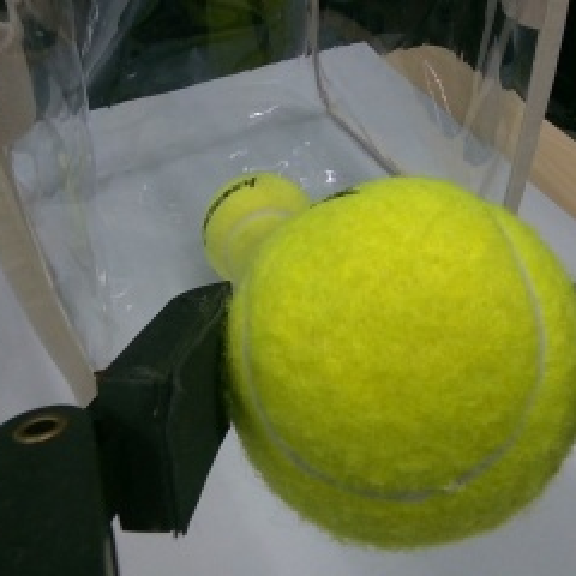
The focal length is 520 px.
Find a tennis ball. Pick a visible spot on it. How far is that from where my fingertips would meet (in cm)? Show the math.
Where the fingertips would meet: at (397, 327), depth ≈ 11.2 cm
Tennis ball: at (260, 198), depth ≈ 27.1 cm
Forward = object depth - fingertip depth = 27.1 - 11.2 = 15.9 cm
Right of the fingertips ≈ -5.8 cm
Down from the fingertips ≈ -5.5 cm
Distance = sqrt(forward^2 + right^2 + down^2) = sqrt(15.9^2 + (-5.8)^2 + (-5.5)^2) = 17.8 cm
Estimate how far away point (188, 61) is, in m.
0.413
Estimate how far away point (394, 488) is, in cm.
6.2
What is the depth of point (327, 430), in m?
0.061
